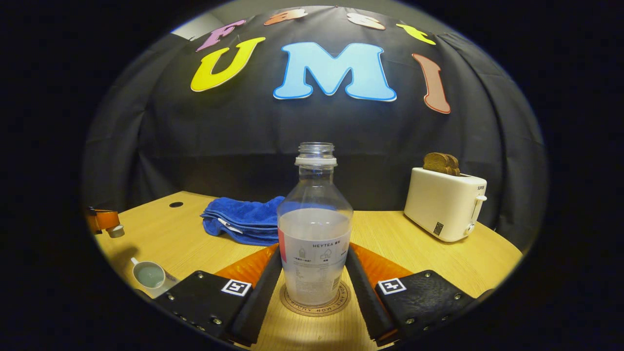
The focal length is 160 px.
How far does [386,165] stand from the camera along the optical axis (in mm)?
395

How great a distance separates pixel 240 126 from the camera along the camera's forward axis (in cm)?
40.8

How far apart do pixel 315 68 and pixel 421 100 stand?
341 millimetres

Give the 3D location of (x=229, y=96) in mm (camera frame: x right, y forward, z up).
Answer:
(-270, 389, 306)

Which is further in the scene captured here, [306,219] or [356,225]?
[356,225]

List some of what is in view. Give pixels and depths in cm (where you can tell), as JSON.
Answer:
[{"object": "folded blue towel", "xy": [243, 219], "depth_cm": 29.3}, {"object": "white toaster", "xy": [446, 204], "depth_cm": 22.7}, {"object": "round coaster", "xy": [317, 311]}]

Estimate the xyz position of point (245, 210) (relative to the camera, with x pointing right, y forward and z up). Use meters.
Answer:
(-0.152, 0.325, -0.079)

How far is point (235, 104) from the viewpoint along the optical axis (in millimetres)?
393

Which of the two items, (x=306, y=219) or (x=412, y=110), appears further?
(x=412, y=110)

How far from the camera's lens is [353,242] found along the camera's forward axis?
28.0 centimetres

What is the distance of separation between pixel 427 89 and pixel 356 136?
0.340m

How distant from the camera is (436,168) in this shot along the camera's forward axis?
0.283 metres

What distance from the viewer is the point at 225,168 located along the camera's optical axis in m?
0.443

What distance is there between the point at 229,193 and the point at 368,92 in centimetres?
54.7

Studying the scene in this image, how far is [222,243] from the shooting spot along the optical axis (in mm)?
239

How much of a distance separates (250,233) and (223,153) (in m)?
0.315

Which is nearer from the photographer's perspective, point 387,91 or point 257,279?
point 257,279

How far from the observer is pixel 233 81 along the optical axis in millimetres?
377
